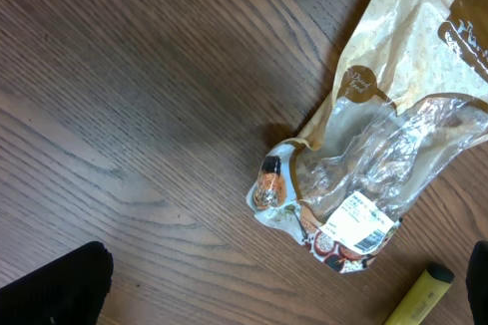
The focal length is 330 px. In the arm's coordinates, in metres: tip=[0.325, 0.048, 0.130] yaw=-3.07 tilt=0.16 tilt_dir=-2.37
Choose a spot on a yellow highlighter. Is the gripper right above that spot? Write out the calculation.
Yellow highlighter: at (431, 286)
Going straight down, the gripper lands at: (256, 125)
Offset right in the image ≈ 0.149 m
Offset up in the image ≈ -0.147 m
Image right, in the arm's axes = (cos(yaw), sin(yaw)) = (cos(-3.07), sin(-3.07)) = (-0.997, -0.072)
Image up, in the arm's axes = (-sin(yaw), cos(yaw)) = (0.072, -0.997)
Move = offset right × image right + offset up × image up = 0.149 × (-0.997, -0.072) + (-0.147) × (0.072, -0.997) = (-0.159, 0.136) m
New position = tip + move = (0.325, 0.048) + (-0.159, 0.136) = (0.166, 0.184) m
Length of the move = √((-0.159)² + 0.136²) = 0.209 m
Lined up (within 0.02 m)? 0.209 ≥ 0.02, so no
